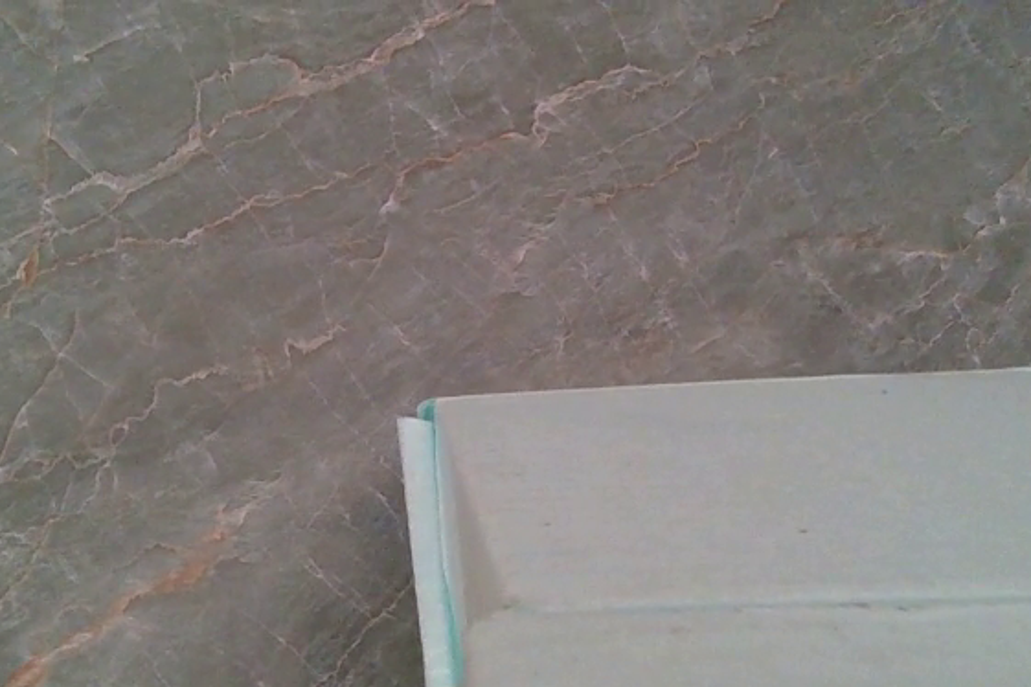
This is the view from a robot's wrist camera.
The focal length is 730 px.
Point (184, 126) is 0.0 centimetres above the tabletop.
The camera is 19.1 centimetres above the tabletop.
